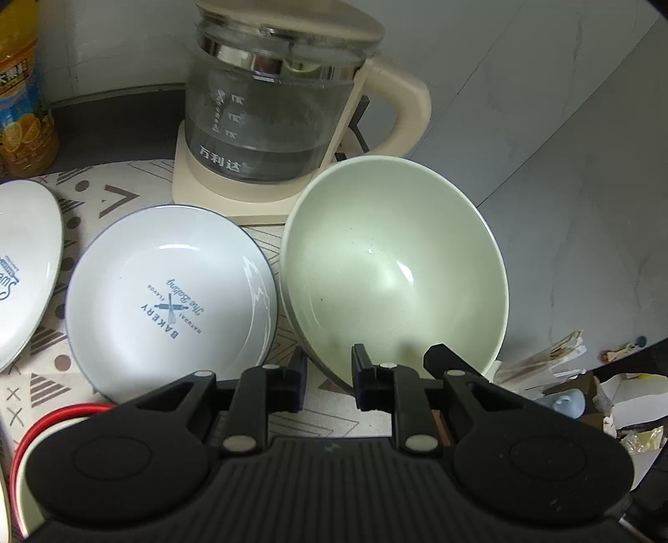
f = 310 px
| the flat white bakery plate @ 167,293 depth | 24.3 cm. |
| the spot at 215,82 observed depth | 17.8 cm. |
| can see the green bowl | 1. |
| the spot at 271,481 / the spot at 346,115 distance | 25.4 cm. |
